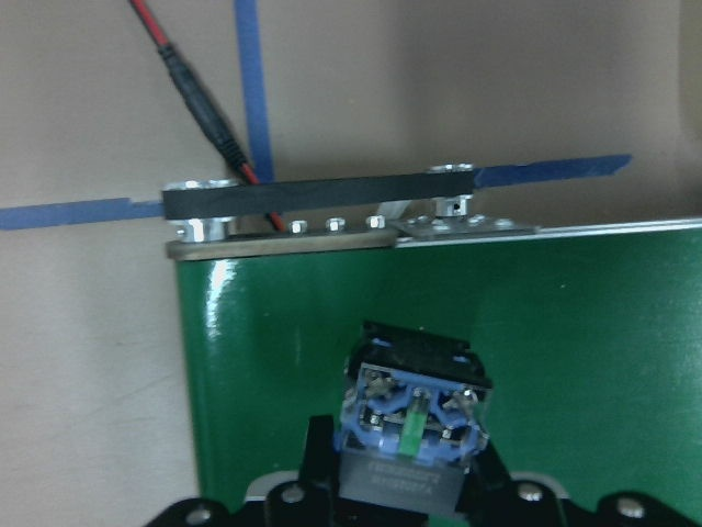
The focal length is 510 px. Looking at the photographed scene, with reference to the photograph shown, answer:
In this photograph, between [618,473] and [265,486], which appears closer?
[265,486]

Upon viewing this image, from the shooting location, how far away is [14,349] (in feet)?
0.793

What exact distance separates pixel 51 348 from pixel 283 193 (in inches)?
5.93

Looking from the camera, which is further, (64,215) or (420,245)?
(64,215)

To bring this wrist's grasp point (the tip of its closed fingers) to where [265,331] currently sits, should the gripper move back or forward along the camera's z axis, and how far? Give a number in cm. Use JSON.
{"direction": "forward", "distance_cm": 2.1}

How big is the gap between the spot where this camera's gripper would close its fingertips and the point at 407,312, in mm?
49

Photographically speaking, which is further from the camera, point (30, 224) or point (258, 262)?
point (30, 224)

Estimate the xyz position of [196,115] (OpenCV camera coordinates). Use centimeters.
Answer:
(-7.0, -6.7, 22.7)

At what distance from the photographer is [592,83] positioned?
0.252m

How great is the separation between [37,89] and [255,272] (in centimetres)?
13.9

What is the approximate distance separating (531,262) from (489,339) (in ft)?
0.108

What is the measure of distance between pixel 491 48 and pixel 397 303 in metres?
0.140

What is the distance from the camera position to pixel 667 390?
0.208 m

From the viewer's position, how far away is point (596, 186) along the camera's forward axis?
26.2 cm

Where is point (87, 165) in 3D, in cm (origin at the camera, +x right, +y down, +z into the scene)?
(-12.1, -4.5, 23.1)

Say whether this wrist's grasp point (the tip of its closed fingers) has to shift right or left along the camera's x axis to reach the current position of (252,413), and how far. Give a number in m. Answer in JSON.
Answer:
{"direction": "left", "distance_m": 0.049}

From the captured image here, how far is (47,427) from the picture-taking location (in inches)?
9.87

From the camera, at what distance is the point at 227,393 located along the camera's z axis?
18.4 centimetres

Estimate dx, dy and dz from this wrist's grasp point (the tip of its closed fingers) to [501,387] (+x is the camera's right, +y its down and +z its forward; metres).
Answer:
(0.045, -0.010, 0.037)

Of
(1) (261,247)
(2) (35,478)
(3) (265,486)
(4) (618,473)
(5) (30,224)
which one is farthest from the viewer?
(2) (35,478)

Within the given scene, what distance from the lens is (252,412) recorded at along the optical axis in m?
0.186

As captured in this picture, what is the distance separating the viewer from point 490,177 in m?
0.254

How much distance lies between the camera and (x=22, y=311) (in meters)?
0.239

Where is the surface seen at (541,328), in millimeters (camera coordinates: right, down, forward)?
(72, 24, 196)

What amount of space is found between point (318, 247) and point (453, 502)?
96 mm

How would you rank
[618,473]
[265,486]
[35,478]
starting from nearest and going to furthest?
[265,486] → [618,473] → [35,478]

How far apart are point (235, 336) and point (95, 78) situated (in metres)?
0.137
